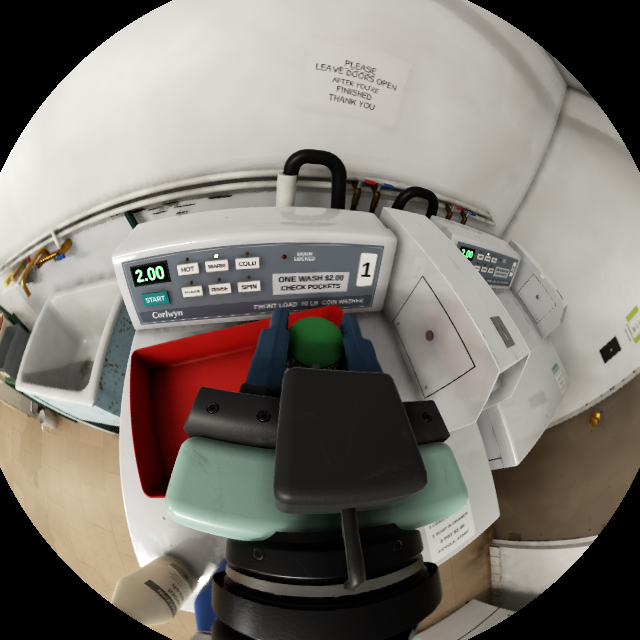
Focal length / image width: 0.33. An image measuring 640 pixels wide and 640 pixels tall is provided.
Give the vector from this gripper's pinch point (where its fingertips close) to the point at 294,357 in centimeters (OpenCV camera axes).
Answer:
(-1.0, 1.7, -3.6)

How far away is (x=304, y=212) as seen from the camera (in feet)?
1.24

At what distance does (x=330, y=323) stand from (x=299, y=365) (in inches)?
1.40

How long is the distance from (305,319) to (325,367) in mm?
35

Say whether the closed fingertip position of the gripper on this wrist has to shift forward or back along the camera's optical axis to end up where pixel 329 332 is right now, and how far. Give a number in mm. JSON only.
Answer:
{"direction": "back", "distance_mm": 22}

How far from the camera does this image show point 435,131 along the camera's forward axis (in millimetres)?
421

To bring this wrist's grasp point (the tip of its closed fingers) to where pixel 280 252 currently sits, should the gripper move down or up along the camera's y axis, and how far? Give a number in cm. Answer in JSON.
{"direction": "up", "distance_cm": 11.6}

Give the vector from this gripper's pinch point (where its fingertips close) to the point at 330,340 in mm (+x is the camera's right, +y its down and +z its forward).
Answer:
(11, 8, -25)

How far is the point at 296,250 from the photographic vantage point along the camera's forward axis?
33.7 cm

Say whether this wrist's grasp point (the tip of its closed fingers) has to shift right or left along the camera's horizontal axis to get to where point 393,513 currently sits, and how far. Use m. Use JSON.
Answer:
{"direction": "right", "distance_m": 0.025}

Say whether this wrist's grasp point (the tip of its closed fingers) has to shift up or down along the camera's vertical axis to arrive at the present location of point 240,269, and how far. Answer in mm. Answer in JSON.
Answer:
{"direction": "up", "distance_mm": 89}

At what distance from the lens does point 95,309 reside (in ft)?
1.87

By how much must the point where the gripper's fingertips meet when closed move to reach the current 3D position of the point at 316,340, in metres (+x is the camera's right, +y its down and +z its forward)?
(0.003, 0.007, -0.027)

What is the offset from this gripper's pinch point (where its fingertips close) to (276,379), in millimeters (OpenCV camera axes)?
(-15, 21, -67)

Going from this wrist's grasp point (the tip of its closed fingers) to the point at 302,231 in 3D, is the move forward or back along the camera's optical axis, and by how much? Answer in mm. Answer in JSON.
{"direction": "forward", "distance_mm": 170}

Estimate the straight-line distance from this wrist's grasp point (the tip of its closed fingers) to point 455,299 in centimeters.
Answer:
22.7

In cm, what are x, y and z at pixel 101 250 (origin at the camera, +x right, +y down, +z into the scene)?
(-83.3, -26.5, 46.7)

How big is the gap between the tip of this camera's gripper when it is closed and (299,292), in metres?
0.23

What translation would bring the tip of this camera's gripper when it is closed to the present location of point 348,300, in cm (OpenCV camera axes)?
(6.2, -4.4, 26.2)

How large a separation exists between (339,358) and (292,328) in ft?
0.12
